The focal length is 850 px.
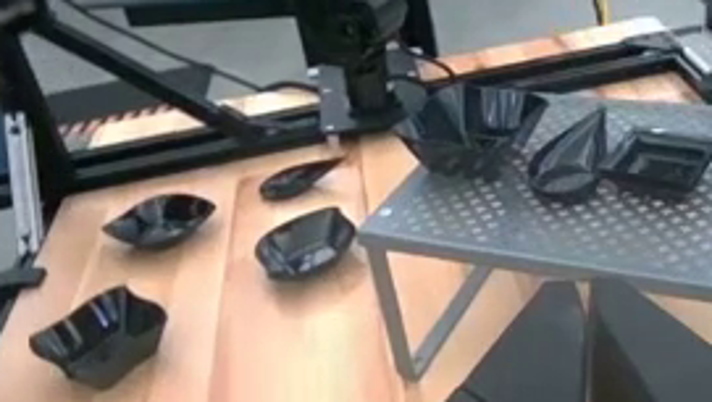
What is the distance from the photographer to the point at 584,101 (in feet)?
2.045

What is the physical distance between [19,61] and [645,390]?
0.964 metres

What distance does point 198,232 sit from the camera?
2.918 feet

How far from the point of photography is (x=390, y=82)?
3.336 ft

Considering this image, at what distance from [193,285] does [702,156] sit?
0.474m

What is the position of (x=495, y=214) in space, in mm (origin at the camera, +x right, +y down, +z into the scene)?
(93, 9, 556)

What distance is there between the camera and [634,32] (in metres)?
1.062

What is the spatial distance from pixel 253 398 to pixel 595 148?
31.4cm

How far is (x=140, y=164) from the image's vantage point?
1019 millimetres

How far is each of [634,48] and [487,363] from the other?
3.354 feet

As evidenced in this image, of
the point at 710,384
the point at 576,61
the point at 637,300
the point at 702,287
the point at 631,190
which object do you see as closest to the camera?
the point at 710,384

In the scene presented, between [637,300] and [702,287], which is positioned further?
[702,287]

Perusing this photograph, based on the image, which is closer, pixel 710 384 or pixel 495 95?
pixel 710 384

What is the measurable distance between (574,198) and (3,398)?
481mm

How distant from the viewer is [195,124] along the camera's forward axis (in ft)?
3.517

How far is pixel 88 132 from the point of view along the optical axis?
1.142 meters

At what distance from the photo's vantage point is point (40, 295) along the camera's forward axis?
0.855m

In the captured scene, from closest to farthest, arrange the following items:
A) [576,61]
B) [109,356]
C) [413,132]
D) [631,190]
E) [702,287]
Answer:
[702,287] → [631,190] → [413,132] → [109,356] → [576,61]

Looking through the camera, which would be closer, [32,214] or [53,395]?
[53,395]

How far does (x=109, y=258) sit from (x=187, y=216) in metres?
0.083

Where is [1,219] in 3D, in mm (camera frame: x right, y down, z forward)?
(-391, 19, 1047)

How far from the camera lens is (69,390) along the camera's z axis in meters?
0.723

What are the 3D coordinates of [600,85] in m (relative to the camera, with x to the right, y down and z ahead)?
(0.293, -0.138, 0.990)
